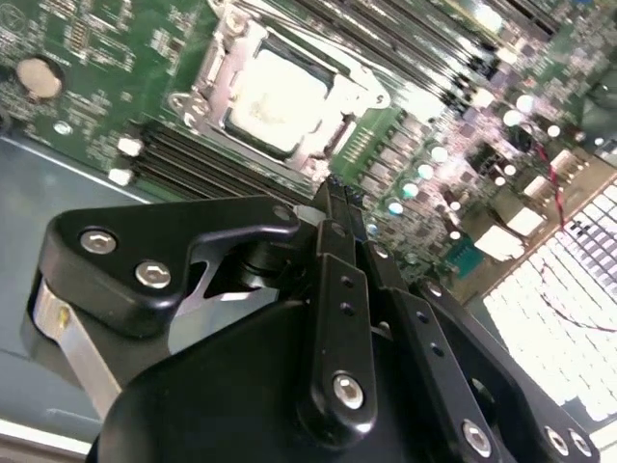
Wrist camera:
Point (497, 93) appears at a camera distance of 20 cm.
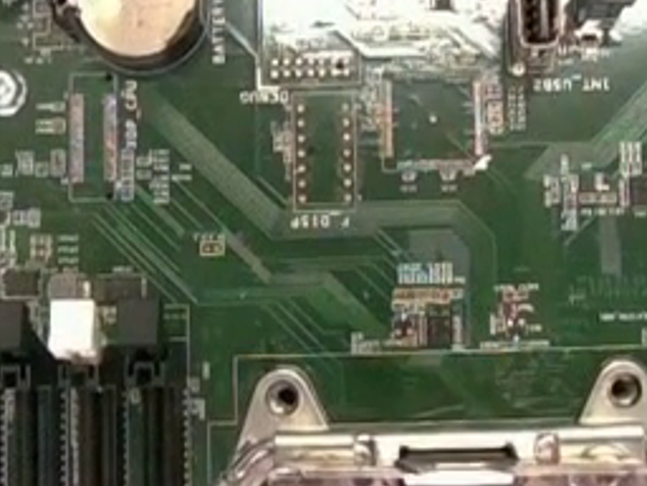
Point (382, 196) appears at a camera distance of 17 cm.
